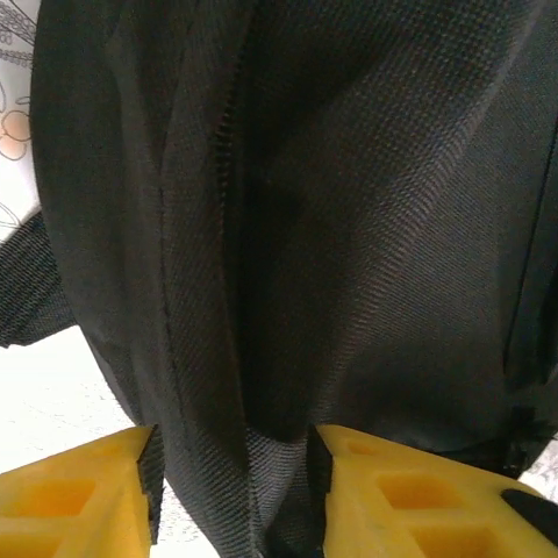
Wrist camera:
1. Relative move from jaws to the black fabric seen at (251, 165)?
Right: 3 mm, then up: 52 mm, then forward: 24 mm.
